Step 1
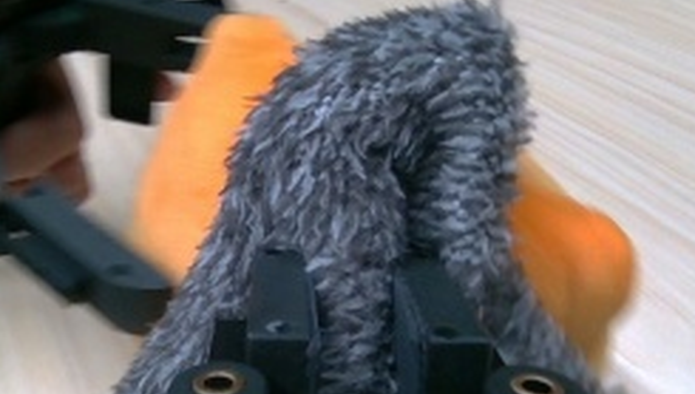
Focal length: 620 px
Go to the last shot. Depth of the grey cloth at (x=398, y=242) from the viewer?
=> 91 mm
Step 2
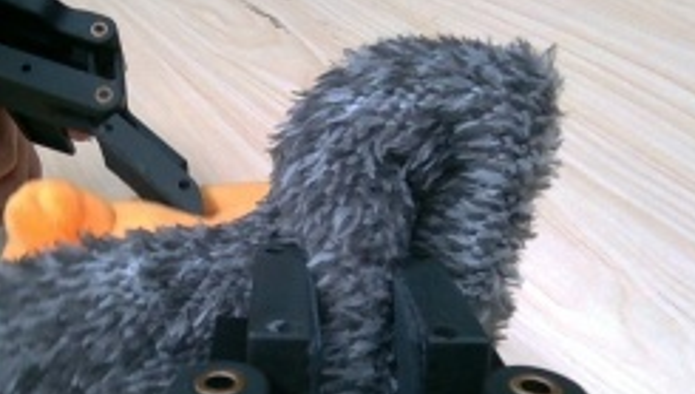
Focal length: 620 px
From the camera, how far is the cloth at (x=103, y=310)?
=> 95 mm
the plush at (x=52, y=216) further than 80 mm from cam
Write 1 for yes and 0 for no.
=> 1
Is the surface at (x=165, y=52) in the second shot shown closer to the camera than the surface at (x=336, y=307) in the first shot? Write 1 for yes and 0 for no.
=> 0
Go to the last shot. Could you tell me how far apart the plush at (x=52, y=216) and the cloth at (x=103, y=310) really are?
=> 33 mm
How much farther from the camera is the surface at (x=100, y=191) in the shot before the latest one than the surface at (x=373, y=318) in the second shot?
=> 245 mm
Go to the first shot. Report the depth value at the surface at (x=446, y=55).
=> 96 mm
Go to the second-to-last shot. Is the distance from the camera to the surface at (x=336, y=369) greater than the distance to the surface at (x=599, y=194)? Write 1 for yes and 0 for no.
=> 0
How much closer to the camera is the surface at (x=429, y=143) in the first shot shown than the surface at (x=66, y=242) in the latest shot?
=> 22 mm
